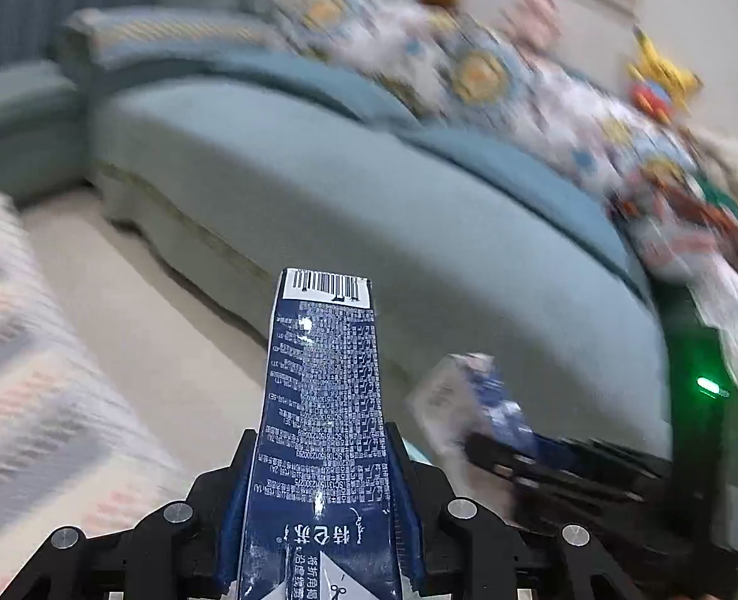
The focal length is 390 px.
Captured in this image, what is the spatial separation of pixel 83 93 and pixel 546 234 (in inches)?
52.70

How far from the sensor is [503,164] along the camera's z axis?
81.9cm

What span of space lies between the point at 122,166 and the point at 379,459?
108.9 cm

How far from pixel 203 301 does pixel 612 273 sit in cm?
94.2

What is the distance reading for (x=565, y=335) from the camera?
0.51m

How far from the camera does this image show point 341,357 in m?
0.12

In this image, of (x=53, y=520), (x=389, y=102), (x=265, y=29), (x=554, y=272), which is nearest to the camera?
(x=53, y=520)

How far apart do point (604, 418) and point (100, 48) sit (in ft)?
4.54

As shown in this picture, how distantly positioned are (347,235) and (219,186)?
295 mm

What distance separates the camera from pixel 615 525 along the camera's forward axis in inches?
4.09

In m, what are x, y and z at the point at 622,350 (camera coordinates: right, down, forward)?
(0.419, 0.068, 0.531)

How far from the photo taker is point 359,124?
0.86 meters

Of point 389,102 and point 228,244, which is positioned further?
point 389,102

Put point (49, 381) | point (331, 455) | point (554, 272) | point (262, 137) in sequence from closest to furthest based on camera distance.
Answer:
1. point (331, 455)
2. point (49, 381)
3. point (554, 272)
4. point (262, 137)

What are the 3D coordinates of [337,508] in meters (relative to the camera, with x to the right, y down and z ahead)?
(-0.007, 0.050, 0.084)

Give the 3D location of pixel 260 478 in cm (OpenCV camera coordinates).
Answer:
(-2.6, 4.4, 8.6)

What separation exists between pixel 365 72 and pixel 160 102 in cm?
58.0

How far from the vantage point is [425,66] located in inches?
38.21

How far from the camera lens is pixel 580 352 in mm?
496

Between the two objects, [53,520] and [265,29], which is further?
[265,29]

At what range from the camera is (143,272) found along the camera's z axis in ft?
2.90

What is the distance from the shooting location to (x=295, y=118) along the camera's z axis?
2.628 ft

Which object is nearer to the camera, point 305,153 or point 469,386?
point 469,386
